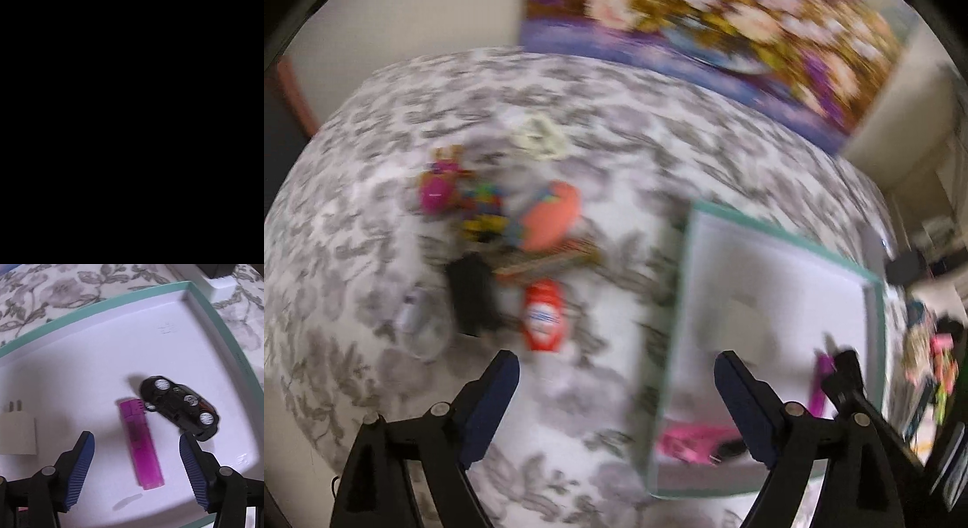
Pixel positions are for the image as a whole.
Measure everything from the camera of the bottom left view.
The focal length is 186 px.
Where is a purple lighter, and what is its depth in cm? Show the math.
Pixel: (140, 445)
Edge pixels: (127, 447), (153, 440)
Size in pixels = √((153 - 127)² + (447 - 440)²) = 27 px
Physical size ≈ 2.3 cm
Depth = focal length · physical size / size in pixels = 186 · 2.3 / 27 = 15.8 cm
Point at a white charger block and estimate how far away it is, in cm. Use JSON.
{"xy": [16, 437], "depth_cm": 14.3}
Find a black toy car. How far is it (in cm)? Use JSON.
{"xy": [179, 407], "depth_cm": 13.9}
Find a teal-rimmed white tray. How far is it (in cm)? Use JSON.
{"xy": [236, 352], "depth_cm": 16.2}
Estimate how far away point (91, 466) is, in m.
0.157
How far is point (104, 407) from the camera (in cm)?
17.5
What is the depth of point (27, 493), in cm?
6.1
